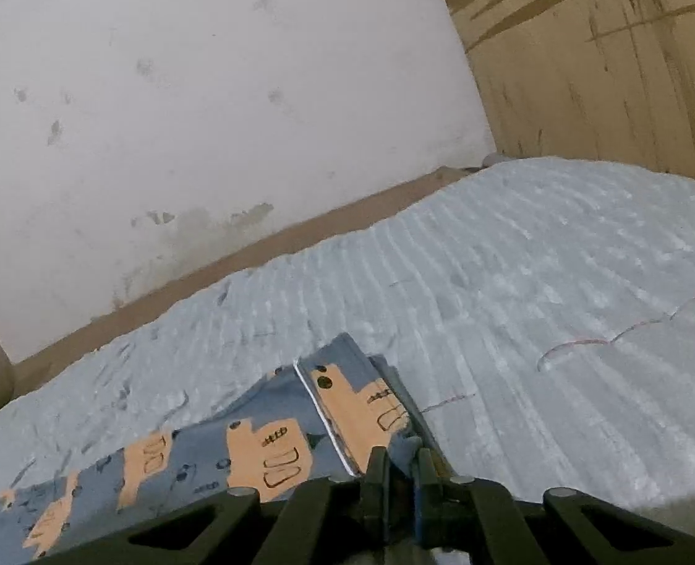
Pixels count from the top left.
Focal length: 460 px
What's the camera's distance to the white wall @ (180, 78)? Give it in centimeters. Answer in JSON.

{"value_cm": 143.1}

Looking at this photo, what's the depth of pixel (40, 377)? Give it in centimeters. Answer in JSON.

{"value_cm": 117.9}

depth of pixel (305, 54)
Give it in centimeters. Answer in JSON.

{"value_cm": 142.4}

From the camera's point of view, is the light blue bed @ (613, 307) more than 10 centimetres away? Answer in JSON.

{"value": true}

Is pixel (433, 531) more in the foreground than pixel (551, 322)? Answer in JSON.

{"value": true}

What is the Euclidean distance between the white wall @ (180, 78) and the light blue bed @ (613, 307)? Give it in centimeters. Answer in JSON.

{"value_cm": 158.3}

